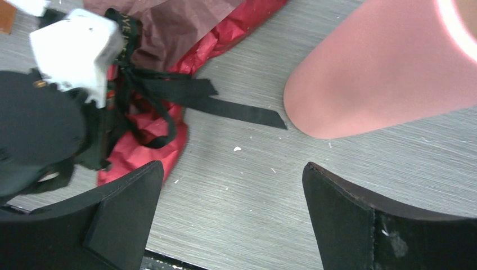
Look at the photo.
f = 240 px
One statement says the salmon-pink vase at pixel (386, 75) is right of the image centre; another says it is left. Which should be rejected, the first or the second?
the second
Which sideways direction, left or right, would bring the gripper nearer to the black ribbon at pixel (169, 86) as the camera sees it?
left
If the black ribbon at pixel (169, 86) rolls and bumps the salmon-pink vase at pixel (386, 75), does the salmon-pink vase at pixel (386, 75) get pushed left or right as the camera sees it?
right
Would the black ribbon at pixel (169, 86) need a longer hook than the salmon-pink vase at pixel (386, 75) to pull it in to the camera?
yes
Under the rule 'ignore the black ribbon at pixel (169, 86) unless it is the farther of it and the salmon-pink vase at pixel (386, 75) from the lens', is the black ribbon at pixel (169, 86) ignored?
no
